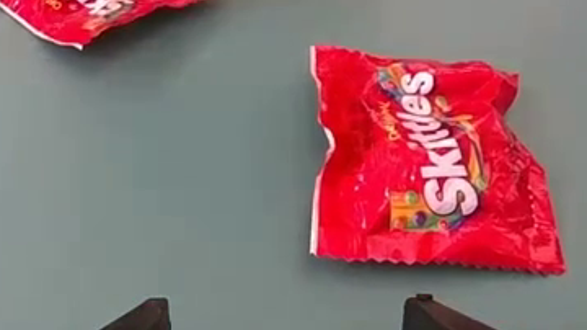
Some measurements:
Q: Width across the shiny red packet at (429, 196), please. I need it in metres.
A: About 0.064 m across.
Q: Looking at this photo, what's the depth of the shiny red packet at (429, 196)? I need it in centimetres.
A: 14.4 cm.
